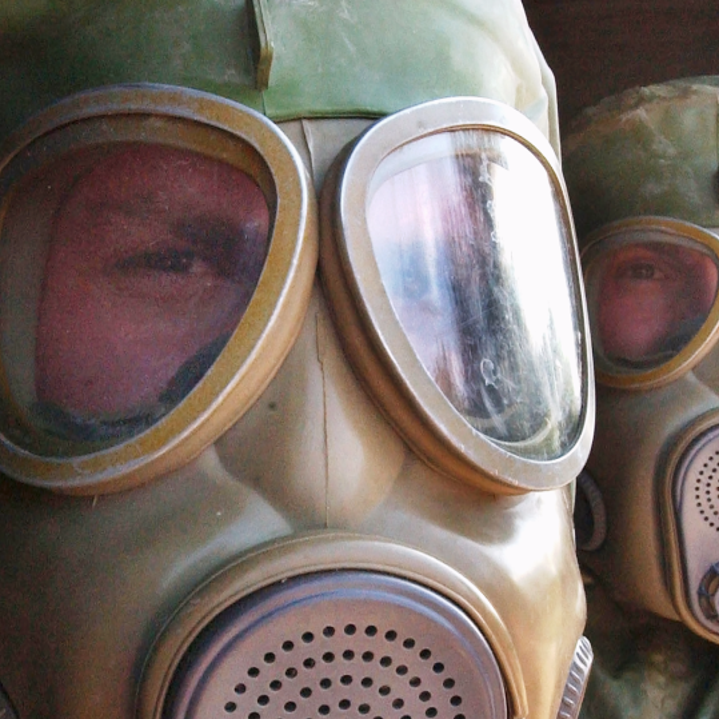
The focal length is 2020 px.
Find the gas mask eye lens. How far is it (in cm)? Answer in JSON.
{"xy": [132, 284], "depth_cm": 47.5}
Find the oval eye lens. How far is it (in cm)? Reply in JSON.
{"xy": [484, 284], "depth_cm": 49.0}
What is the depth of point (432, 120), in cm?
48.4
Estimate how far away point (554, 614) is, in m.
0.489
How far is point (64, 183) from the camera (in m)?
0.479
